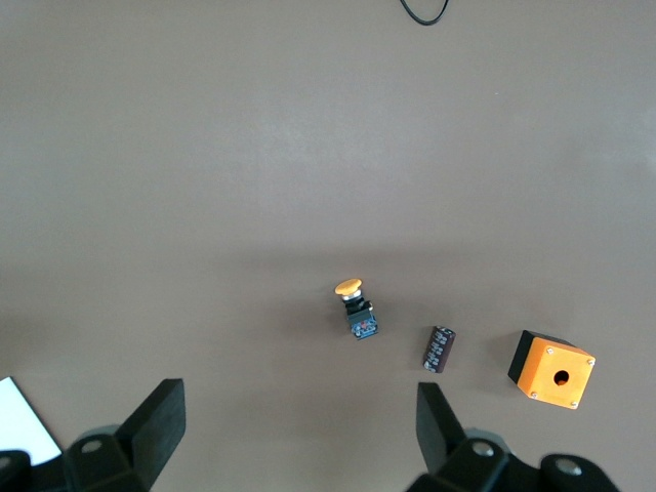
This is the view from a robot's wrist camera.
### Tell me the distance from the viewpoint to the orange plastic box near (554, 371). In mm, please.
Maybe 526 mm.

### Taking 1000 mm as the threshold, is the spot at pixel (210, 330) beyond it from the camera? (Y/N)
N

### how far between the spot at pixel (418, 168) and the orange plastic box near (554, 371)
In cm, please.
Close to 32.8 cm.

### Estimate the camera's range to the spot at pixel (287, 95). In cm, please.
I'd say 53.5 cm.

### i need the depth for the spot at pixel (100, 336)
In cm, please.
I'd estimate 58.3 cm.

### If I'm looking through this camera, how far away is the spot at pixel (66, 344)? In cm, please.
Roughly 58.4 cm.

